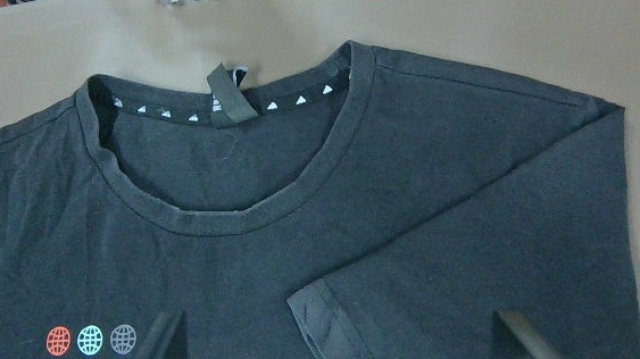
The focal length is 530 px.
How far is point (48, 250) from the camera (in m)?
0.350
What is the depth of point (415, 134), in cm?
31.7
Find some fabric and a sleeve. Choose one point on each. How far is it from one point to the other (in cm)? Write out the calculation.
Fabric: at (339, 239), depth: about 31.0 cm
Sleeve: at (395, 325), depth: about 28.8 cm
Offset in the image plane: about 5.1 cm
Depth offset = 31.0 - 28.8 = 2.2 cm
Distance = sqrt(offset in the image plane^2 + depth offset^2) = sqrt(5.1^2 + 2.2^2) = 5.6 cm
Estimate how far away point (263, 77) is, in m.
0.359
